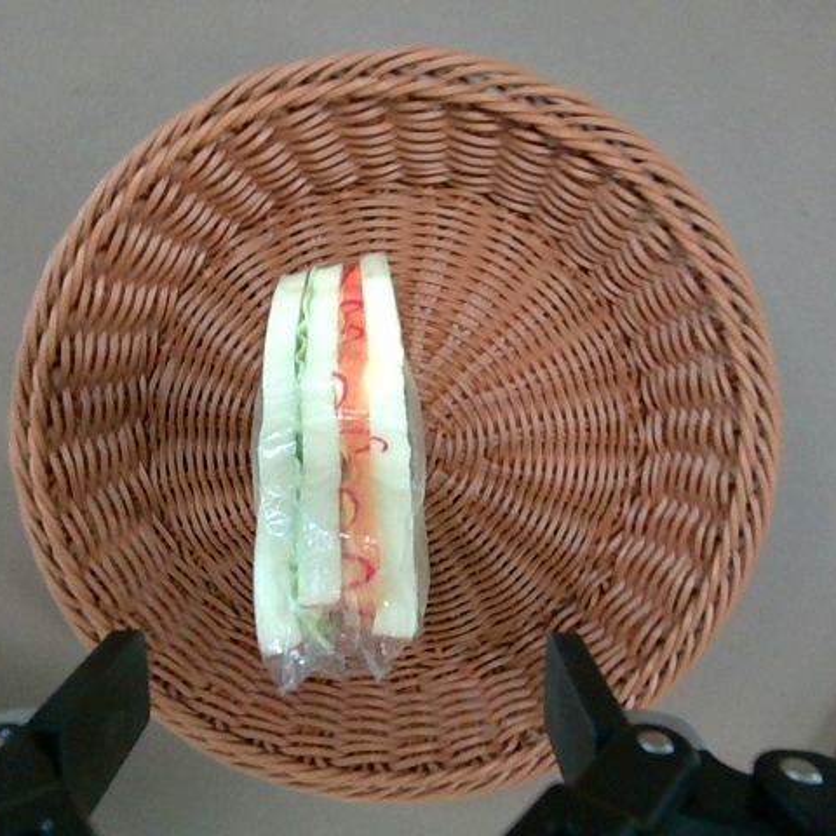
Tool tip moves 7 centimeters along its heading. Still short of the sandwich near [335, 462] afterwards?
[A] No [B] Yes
A
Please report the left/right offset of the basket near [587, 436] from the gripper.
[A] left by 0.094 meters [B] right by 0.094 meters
B
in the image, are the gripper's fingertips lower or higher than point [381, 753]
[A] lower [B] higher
B
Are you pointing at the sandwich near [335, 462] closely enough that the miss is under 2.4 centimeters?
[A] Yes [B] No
B
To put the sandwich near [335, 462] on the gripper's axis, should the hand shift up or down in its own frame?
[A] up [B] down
A
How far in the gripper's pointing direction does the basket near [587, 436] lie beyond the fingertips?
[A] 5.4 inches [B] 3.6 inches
A
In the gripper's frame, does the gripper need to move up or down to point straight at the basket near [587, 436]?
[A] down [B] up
B
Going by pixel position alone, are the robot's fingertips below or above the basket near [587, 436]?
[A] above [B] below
B
